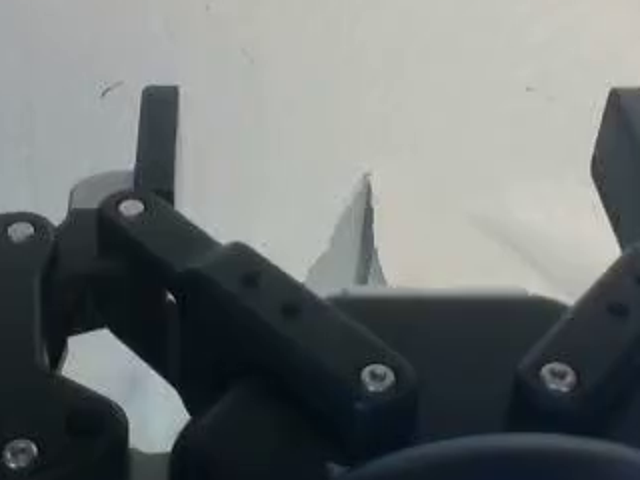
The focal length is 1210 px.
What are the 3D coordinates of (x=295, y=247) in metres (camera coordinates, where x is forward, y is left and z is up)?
(0.739, 0.015, -0.004)

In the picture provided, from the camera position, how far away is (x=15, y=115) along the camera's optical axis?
66.6cm

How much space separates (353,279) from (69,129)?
0.649ft

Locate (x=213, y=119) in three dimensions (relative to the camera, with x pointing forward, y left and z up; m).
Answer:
(0.669, 0.059, 0.067)

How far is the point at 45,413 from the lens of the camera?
143 millimetres

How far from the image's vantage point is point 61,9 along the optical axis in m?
0.617

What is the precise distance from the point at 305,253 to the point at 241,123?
0.109 m

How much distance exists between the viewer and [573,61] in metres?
0.645

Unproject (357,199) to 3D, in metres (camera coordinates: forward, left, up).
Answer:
(0.710, -0.021, 0.024)

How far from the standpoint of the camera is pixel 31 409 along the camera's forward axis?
0.143 meters

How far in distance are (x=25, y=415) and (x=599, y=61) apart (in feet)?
1.789

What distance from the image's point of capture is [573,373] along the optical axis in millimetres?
136

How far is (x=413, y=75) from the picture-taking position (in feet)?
2.124

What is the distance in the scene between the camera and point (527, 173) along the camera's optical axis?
699 mm

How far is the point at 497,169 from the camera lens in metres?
0.696
